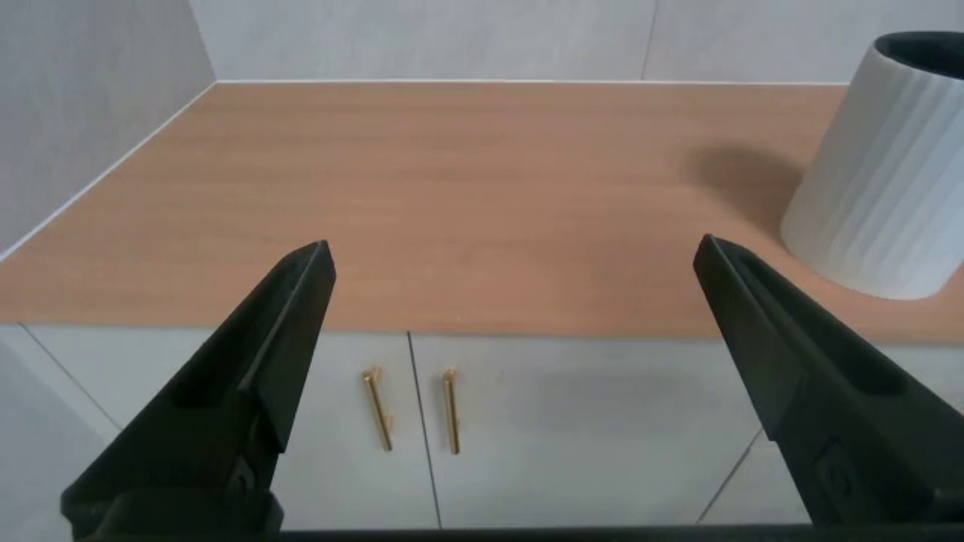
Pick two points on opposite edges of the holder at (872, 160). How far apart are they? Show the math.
Actual size ≈ 23.0 cm
Edges: (872, 42), (872, 295)
Size in the image = 295 - 42 = 253 px
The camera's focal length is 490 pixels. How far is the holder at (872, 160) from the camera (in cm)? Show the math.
Depth = focal length · actual size / size in the image = 490 · 23.0 / 253 = 44.5 cm
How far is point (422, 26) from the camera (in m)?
0.842
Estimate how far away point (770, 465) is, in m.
0.657
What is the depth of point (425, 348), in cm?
48.0
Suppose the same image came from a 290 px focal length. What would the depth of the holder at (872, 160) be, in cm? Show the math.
Depth = focal length · actual size / size in the image = 290 · 23.0 / 253 = 26.4 cm
